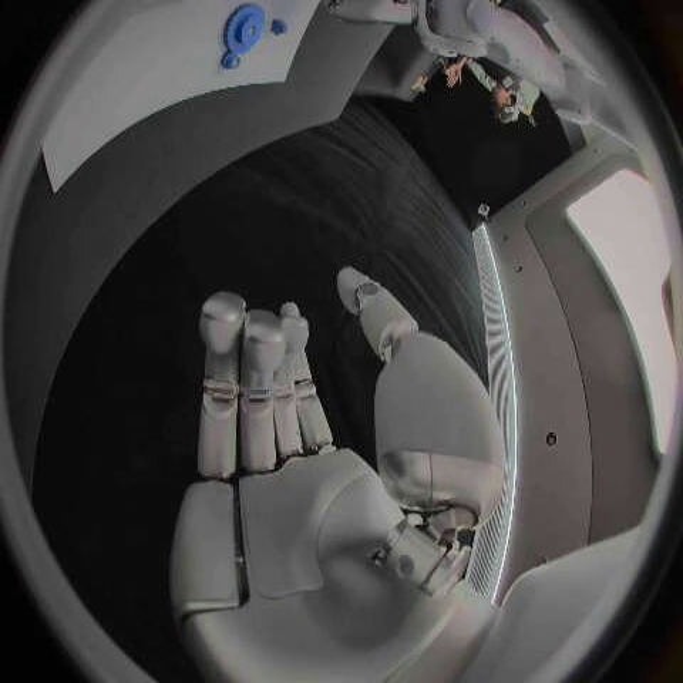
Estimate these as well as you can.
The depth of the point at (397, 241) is 40.9 in.
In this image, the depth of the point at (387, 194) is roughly 46.3 in.
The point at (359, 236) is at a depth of 34.3 in.
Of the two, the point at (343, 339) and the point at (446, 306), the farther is the point at (446, 306).
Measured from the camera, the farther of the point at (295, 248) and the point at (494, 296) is the point at (494, 296).
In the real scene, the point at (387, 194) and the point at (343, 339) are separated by 40.8 in, point to point.
